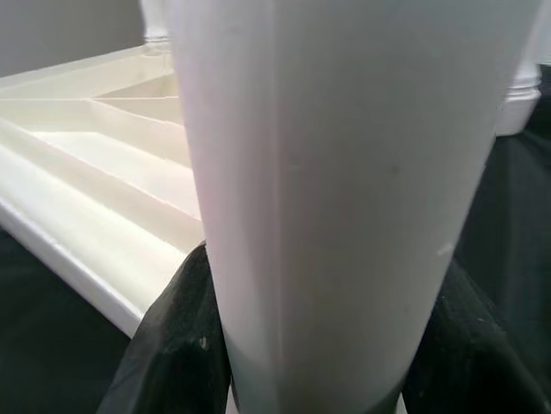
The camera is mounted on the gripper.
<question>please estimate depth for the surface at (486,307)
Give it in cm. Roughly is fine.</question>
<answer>The range from the camera to the surface at (486,307) is 6 cm.</answer>
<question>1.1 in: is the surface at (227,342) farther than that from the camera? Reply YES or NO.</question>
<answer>YES</answer>
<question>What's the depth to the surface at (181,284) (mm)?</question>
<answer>The surface at (181,284) lies at roughly 65 mm from the camera.</answer>
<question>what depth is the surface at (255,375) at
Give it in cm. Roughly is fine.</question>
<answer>From the viewpoint of this photo, the surface at (255,375) is 6 cm away.</answer>
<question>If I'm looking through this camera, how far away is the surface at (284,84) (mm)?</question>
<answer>The surface at (284,84) is at a depth of 48 mm.</answer>
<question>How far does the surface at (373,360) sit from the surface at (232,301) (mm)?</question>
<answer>The straight-line distance between the surface at (232,301) and the surface at (373,360) is 25 mm.</answer>
